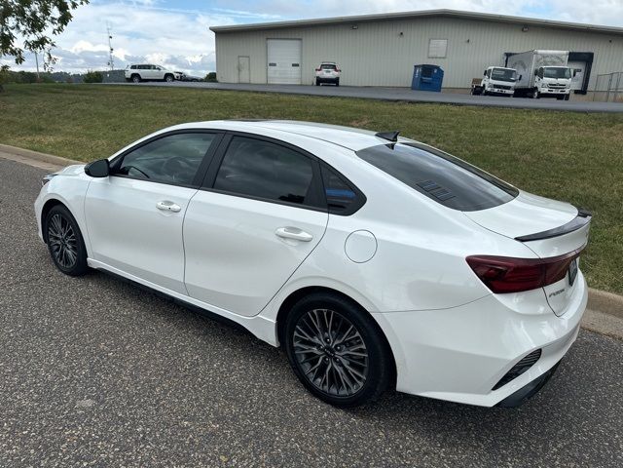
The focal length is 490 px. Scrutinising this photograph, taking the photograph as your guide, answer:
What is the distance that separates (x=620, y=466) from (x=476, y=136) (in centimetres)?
864

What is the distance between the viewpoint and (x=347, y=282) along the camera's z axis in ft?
8.51

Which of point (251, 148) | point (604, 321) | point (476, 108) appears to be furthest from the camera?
point (476, 108)

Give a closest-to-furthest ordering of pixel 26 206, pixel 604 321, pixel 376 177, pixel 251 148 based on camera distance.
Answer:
pixel 376 177, pixel 251 148, pixel 604 321, pixel 26 206

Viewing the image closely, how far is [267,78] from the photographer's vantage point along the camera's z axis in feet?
129

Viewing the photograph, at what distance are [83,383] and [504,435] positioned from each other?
2470 mm

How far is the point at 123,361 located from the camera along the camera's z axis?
3234 mm

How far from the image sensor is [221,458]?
2453mm

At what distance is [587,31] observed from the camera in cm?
3628

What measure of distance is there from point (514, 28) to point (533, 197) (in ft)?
127

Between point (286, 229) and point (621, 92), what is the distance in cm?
3849

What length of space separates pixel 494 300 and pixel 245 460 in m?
1.44

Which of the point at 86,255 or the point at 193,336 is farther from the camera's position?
the point at 86,255

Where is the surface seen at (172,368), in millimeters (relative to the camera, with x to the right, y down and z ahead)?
(-899, 868, 3195)

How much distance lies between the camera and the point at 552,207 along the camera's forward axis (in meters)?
3.00

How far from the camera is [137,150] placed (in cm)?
393

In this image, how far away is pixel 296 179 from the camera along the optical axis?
302 cm

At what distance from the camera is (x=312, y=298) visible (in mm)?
2783

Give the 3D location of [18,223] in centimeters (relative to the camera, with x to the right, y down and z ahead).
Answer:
(-360, -13, 605)

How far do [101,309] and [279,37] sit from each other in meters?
38.2

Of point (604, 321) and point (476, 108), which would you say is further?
point (476, 108)

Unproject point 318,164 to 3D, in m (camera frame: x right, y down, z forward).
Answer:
(0.04, -0.42, 2.94)

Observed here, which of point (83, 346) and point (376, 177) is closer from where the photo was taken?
point (376, 177)
